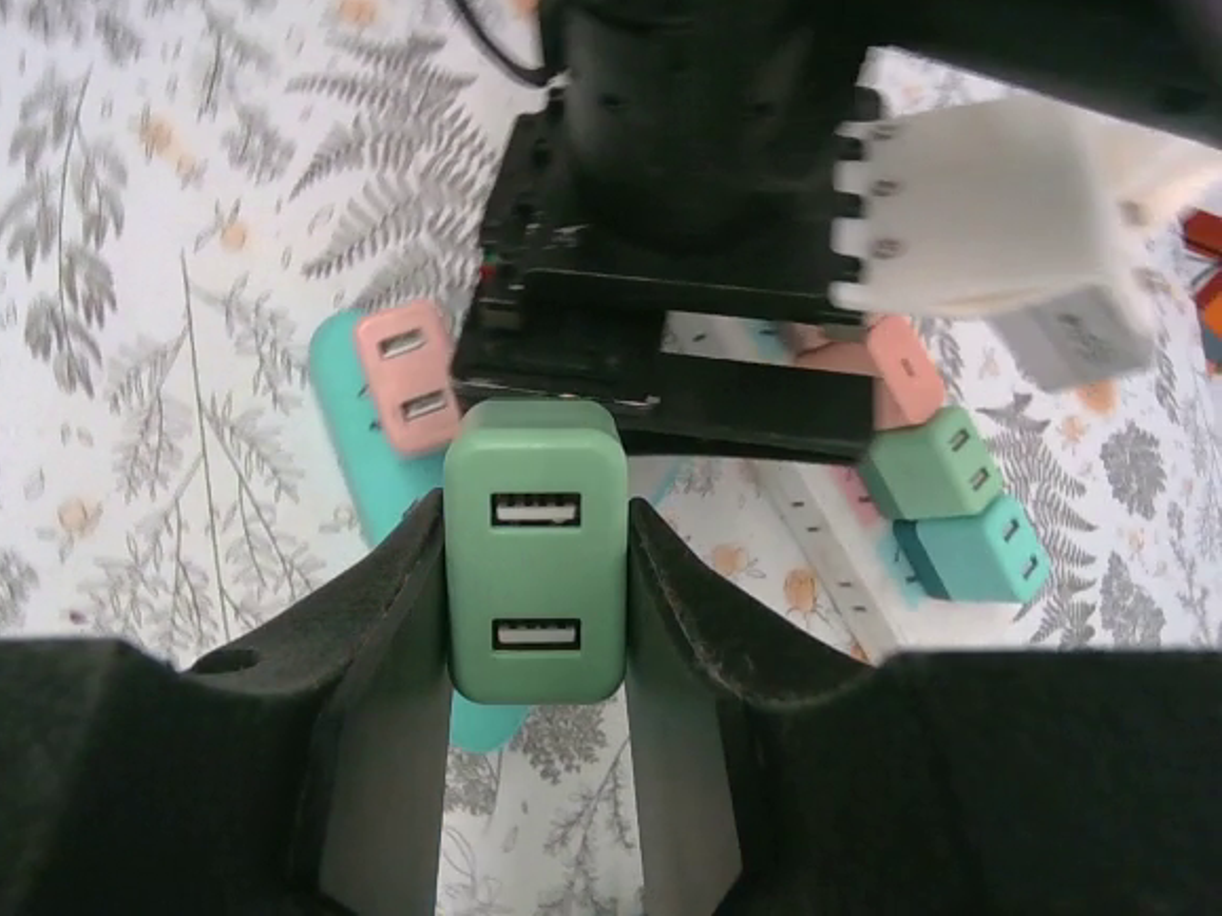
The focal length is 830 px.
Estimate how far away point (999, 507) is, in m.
0.325
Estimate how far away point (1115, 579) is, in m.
0.471
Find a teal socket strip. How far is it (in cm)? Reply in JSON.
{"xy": [385, 482], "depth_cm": 26.2}
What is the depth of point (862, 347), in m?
0.318
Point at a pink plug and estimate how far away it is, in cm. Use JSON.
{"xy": [404, 345], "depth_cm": 22.7}
